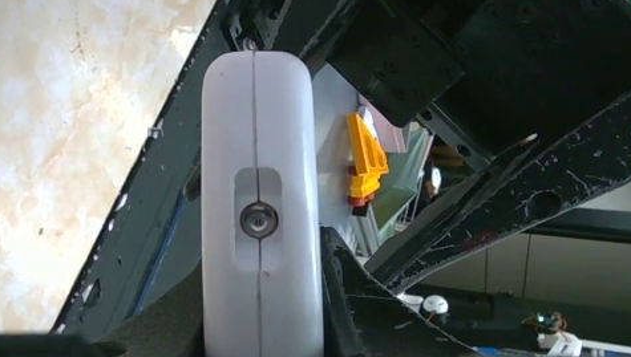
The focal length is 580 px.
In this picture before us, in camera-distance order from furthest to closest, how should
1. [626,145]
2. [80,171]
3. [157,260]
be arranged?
[157,260] > [80,171] > [626,145]

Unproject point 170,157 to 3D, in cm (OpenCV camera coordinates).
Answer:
(-11.1, -1.6, 43.4)

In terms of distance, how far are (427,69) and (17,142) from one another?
0.721ft

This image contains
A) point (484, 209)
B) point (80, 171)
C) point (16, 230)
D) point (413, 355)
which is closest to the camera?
point (413, 355)

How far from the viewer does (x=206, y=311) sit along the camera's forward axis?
0.259 feet

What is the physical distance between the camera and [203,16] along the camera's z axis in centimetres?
46.3

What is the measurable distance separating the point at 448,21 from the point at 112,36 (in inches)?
9.80

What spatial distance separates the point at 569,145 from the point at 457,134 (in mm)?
55

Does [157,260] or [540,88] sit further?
[157,260]

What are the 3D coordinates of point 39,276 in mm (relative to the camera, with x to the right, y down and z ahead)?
(-156, 55, 315)

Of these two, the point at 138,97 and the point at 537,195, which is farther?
the point at 138,97

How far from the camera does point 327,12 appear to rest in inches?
6.36

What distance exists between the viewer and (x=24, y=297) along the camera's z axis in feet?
1.006

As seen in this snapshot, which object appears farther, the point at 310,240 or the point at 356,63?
the point at 356,63

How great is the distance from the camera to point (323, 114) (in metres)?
0.778

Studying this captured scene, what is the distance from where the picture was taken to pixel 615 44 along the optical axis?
0.146 m

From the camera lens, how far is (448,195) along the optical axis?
18.3cm

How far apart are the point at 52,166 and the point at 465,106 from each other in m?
0.236

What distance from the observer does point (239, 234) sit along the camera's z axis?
0.078m

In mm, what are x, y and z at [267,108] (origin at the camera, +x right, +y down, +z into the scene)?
(-7, -10, 81)

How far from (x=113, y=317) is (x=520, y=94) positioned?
311 mm

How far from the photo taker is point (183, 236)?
0.456 meters

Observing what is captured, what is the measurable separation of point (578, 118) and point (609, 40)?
0.087 ft
